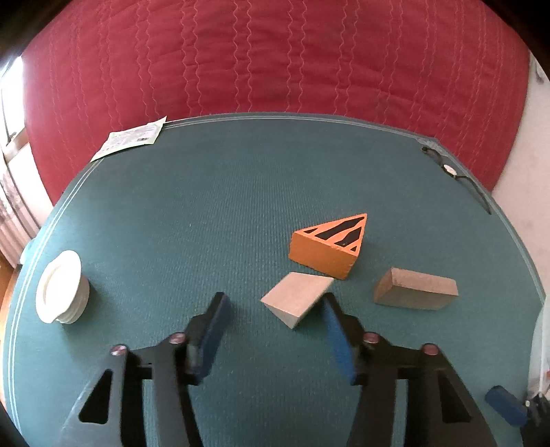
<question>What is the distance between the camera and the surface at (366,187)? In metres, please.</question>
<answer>0.211m.</answer>
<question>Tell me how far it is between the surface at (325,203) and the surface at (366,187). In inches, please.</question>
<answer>2.4in.</answer>
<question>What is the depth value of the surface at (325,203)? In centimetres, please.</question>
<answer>18.9cm.</answer>
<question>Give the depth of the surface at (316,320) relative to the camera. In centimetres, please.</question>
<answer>12.2cm.</answer>
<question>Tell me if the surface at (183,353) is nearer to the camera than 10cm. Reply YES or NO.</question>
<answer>YES.</answer>
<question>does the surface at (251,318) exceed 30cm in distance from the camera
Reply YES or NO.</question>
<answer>NO.</answer>
